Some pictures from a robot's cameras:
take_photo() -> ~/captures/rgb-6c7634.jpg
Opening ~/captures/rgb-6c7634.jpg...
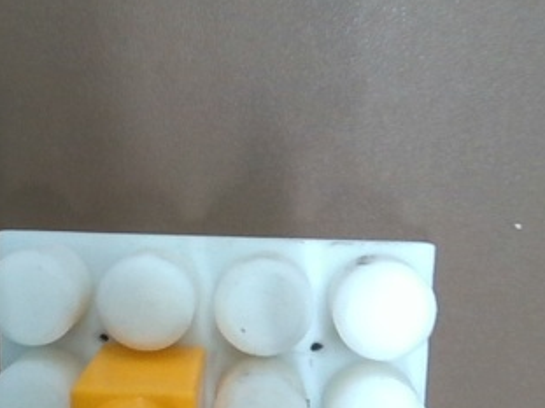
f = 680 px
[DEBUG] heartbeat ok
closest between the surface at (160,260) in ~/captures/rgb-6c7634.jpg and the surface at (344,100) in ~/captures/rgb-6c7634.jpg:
The surface at (160,260) in ~/captures/rgb-6c7634.jpg.
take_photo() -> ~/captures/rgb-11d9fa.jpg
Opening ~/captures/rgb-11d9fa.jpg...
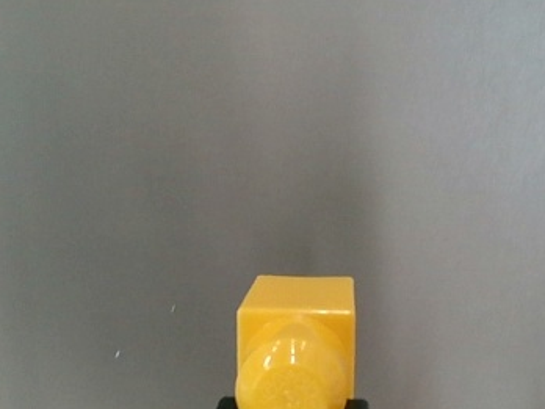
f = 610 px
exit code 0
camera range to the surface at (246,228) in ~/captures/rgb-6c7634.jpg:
198 mm.
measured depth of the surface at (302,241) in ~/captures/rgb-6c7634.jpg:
189 mm.
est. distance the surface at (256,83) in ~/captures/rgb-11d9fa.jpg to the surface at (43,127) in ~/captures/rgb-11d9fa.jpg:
151 mm.
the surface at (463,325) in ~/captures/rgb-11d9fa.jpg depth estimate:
373 mm.
